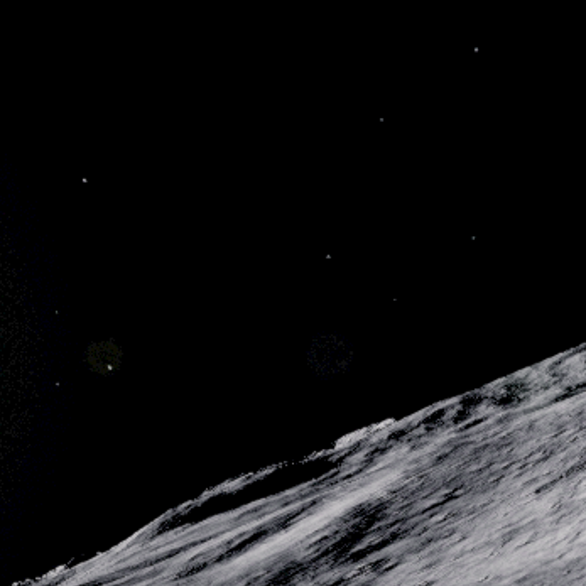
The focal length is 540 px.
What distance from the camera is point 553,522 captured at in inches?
819

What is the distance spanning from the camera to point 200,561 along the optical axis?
157 feet

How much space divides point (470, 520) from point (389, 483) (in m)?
20.7

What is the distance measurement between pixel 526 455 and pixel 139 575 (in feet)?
133

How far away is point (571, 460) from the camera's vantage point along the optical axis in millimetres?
29801

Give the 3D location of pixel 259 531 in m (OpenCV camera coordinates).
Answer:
(-3.56, 24.07, 51.56)

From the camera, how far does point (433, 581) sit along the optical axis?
1819 centimetres

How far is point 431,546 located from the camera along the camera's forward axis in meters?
23.3

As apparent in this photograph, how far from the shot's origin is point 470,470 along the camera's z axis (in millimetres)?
36656

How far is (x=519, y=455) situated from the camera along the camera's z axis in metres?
35.7

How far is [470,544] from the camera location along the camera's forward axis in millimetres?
21632

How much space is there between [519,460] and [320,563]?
47.3 feet

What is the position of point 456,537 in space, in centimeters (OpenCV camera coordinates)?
(673, 1058, 2329)

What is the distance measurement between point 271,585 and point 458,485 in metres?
13.5

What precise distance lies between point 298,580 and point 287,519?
27.6 m

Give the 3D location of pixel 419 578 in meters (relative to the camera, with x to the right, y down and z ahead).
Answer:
(4.38, 10.33, 19.20)

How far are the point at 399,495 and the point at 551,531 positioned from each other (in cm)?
1853

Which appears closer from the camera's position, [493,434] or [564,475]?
[564,475]

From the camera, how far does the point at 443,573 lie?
61.8 ft
